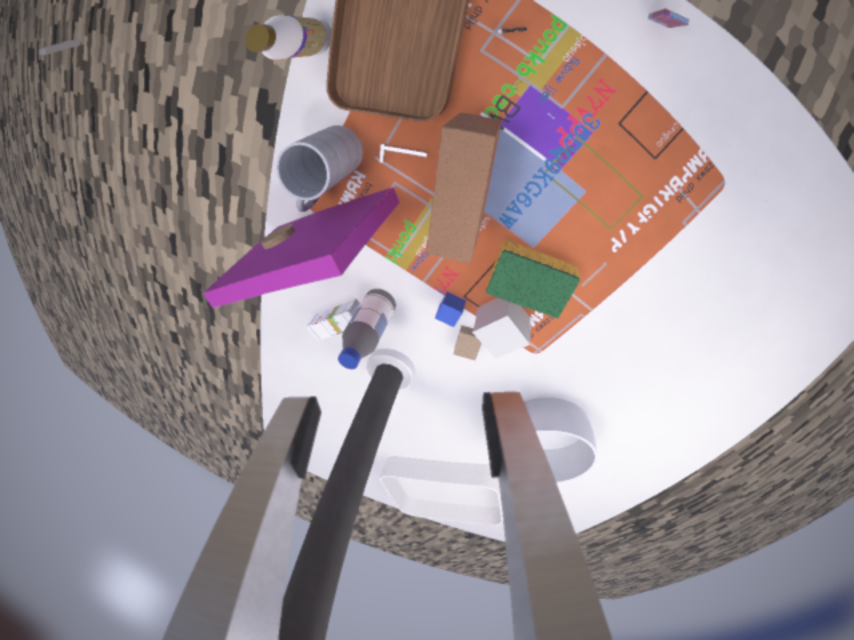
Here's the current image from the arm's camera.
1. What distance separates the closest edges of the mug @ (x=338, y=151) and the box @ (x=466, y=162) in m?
0.118 metres
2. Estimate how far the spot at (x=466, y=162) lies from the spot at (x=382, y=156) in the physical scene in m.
0.158 metres
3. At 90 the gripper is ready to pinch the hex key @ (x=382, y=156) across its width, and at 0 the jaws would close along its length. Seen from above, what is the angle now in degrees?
11 degrees
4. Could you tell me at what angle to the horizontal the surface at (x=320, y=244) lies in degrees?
90 degrees
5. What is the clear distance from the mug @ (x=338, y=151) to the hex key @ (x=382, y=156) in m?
0.025 metres
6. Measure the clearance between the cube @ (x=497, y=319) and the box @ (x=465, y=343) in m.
0.018 metres
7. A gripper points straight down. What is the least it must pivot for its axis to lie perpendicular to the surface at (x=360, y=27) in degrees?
0 degrees
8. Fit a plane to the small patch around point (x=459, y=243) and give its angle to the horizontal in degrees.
0 degrees
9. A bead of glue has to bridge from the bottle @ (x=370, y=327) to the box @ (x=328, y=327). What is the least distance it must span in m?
0.009 metres
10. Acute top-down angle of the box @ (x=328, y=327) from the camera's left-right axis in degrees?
30 degrees
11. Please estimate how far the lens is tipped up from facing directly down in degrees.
42 degrees
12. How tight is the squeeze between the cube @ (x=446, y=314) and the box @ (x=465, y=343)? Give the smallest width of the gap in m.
0.020 metres
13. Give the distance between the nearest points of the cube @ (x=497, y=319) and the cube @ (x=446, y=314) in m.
0.021 metres
